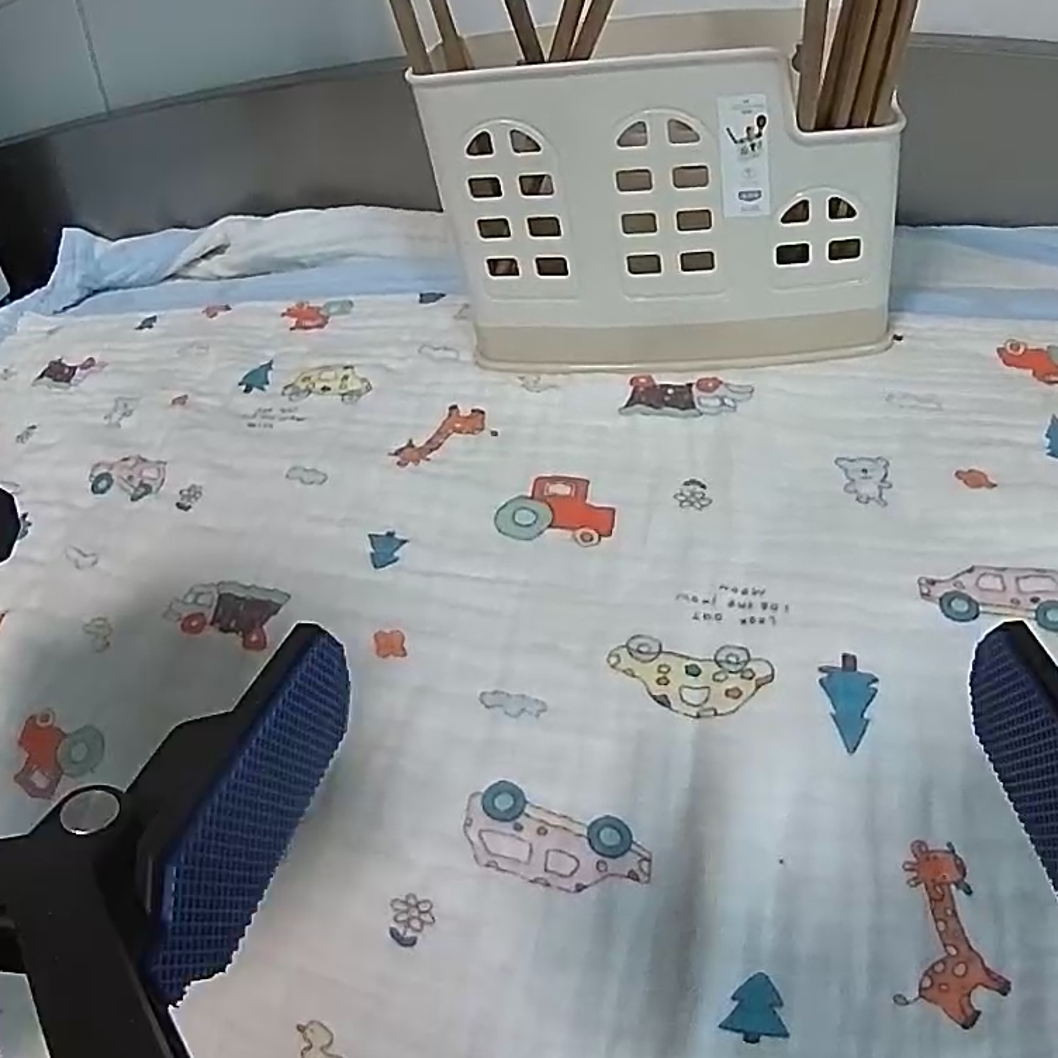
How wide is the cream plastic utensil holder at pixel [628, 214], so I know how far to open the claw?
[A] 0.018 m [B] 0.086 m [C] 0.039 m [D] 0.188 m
D
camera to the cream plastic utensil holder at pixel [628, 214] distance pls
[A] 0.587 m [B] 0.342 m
B
